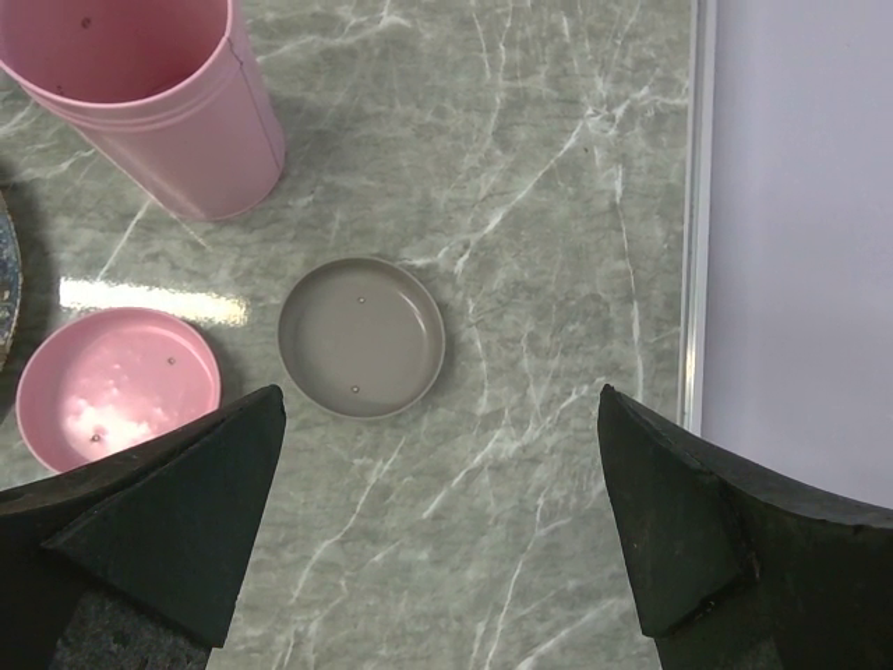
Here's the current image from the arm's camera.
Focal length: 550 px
Robot self-check: advance 20 cm in gripper direction; still short of the pink lid? Return a boolean.

false

What distance is the pink cup from the camera at?

36.8 cm

Left or right: where is the pink cup relative to the jaws?

left

With respect to the gripper, is the pink lid located on the left or on the right?

left

